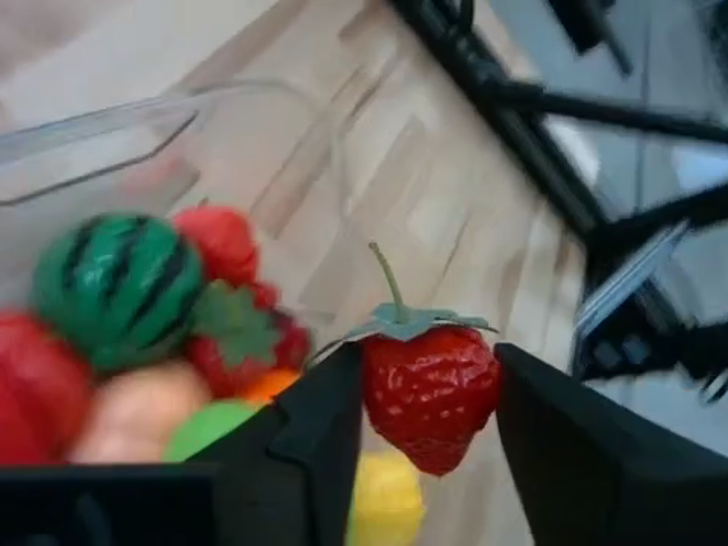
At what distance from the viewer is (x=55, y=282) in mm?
174

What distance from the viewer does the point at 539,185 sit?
21.09 inches

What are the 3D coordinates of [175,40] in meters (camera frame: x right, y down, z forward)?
(-0.111, -0.137, 0.294)

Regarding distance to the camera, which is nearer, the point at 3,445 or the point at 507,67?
the point at 3,445

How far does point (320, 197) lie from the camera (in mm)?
332

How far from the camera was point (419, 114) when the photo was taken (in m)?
0.43

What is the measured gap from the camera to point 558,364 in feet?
1.52

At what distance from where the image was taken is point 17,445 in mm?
157

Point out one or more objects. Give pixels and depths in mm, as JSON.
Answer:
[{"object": "red strawberry", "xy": [425, 398], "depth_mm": 92}, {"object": "watermelon", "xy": [123, 288], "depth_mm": 177}]

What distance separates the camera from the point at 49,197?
22.8cm

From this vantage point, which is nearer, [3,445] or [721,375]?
[3,445]

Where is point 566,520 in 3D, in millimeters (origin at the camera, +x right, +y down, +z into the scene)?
(30, 37, 71)

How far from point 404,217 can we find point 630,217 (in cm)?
31.4

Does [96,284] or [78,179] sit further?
[78,179]

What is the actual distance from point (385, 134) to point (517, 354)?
0.32 metres

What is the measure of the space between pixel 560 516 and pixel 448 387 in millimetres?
28

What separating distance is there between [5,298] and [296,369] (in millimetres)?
124

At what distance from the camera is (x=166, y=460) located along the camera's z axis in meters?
0.17
